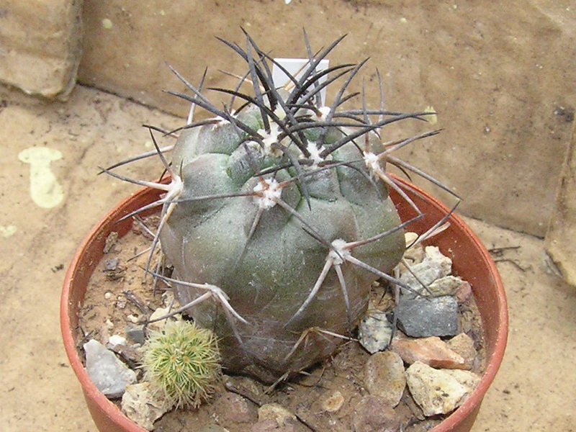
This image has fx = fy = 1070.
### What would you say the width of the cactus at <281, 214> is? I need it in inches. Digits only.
2.4

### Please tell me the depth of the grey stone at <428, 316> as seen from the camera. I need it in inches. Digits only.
9.9

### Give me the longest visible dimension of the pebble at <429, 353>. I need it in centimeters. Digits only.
1.8

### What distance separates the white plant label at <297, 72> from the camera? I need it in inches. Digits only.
9.6

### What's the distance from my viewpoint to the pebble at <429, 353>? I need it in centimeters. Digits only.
24.3

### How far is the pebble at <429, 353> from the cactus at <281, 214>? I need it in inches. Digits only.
2.3

